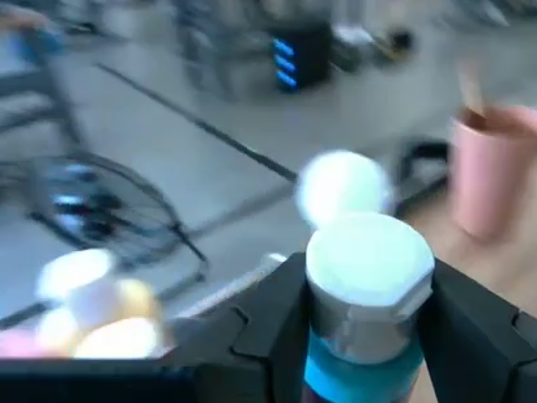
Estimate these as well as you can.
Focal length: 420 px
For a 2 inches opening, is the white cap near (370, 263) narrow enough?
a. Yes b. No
a
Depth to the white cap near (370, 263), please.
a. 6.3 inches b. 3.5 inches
b
